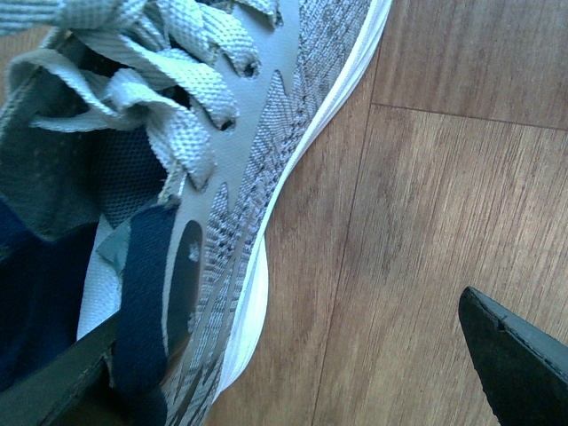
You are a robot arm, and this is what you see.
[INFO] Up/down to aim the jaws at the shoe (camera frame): up
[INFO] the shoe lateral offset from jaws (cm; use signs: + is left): 3.2
